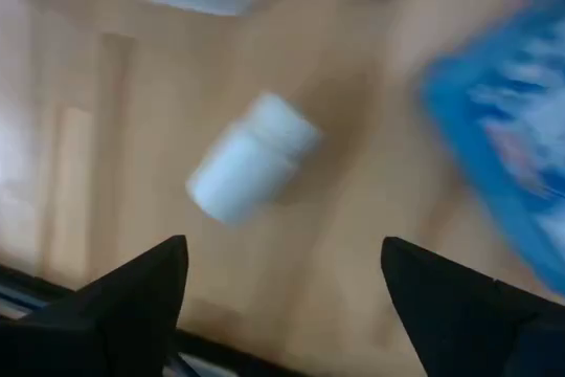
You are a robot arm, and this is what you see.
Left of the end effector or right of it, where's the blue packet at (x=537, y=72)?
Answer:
To grasp the blue packet at (x=537, y=72), the jaws have to slide right.
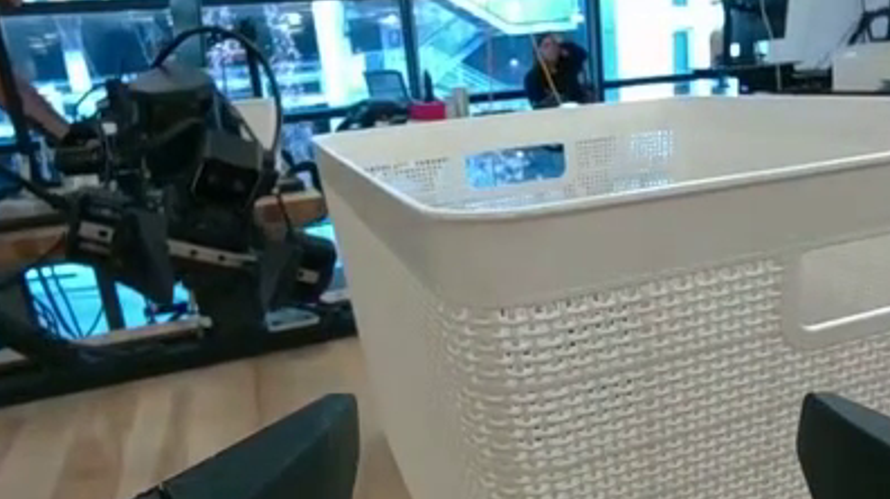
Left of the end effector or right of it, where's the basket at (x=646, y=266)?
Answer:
To grasp the basket at (x=646, y=266), the jaws have to slide right.
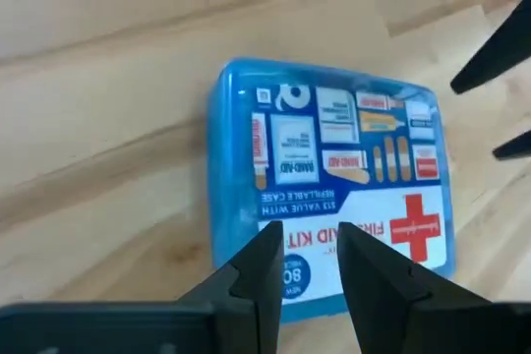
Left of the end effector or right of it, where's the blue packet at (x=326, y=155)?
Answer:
To grasp the blue packet at (x=326, y=155), the jaws have to slide right.
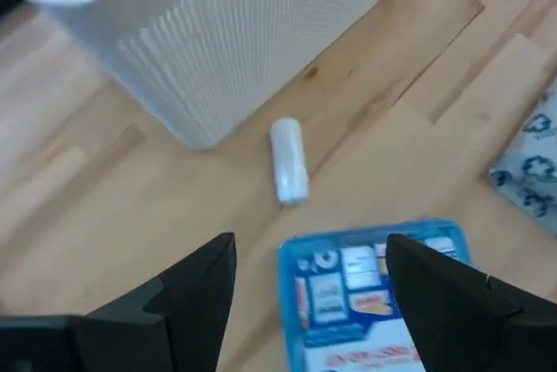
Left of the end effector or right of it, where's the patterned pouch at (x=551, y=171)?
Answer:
To grasp the patterned pouch at (x=551, y=171), the jaws have to slide right.
